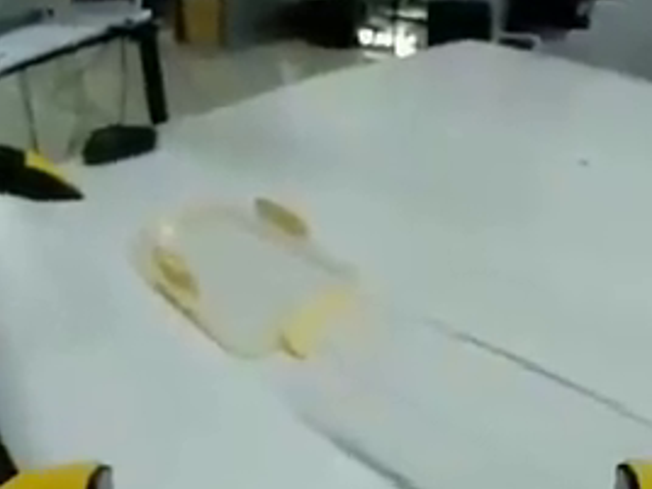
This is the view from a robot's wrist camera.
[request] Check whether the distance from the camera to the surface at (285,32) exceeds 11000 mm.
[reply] No.
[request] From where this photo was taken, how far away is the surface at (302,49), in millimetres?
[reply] Around 4645 mm.
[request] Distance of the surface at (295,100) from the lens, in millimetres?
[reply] The camera is 756 mm from the surface at (295,100).
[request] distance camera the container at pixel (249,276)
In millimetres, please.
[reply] Close to 376 mm.
